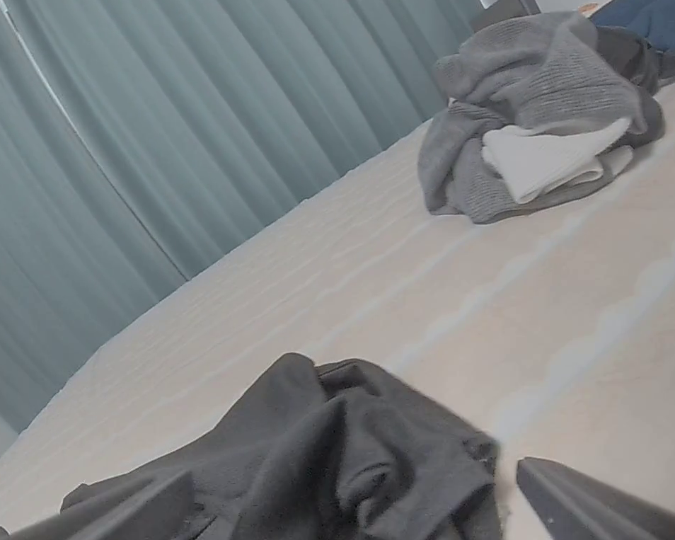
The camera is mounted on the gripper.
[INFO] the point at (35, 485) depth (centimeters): 35.7
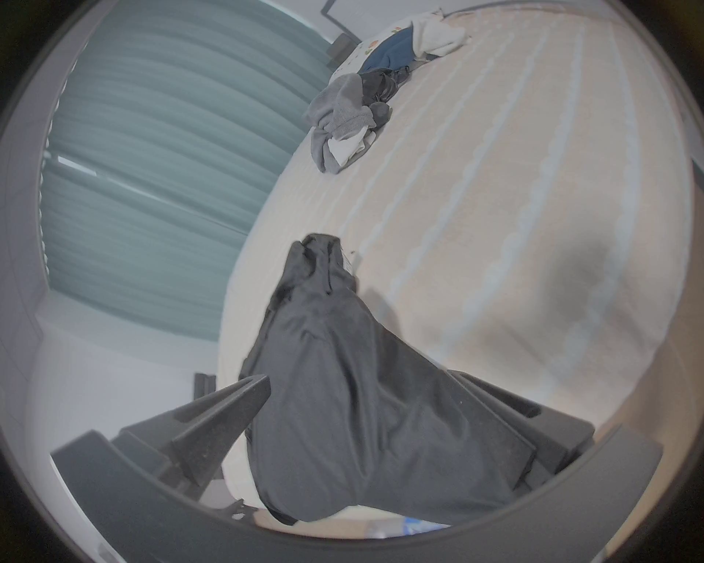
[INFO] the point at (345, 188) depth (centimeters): 34.0
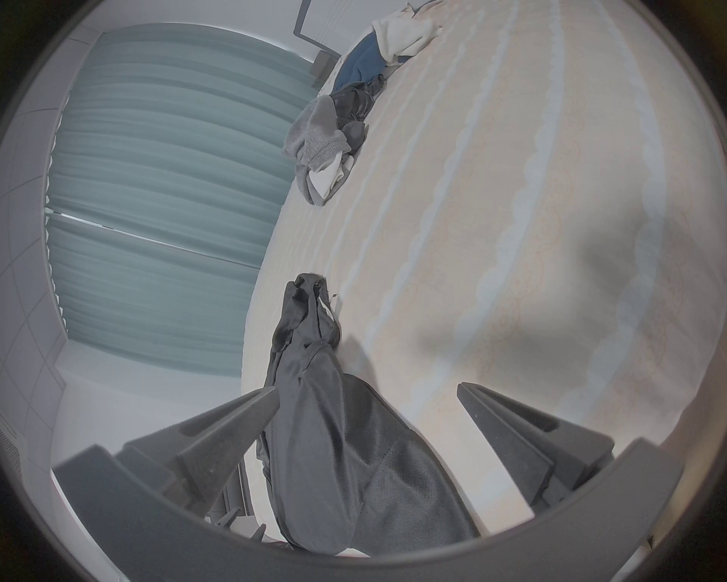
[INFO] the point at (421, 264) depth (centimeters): 15.6
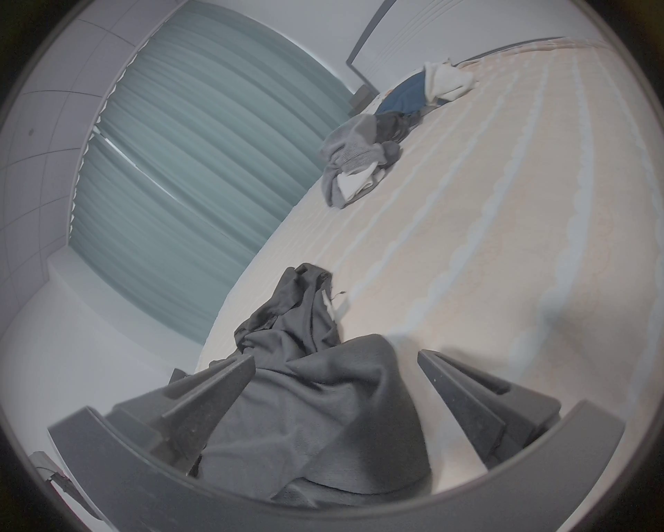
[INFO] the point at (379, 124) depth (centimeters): 35.9
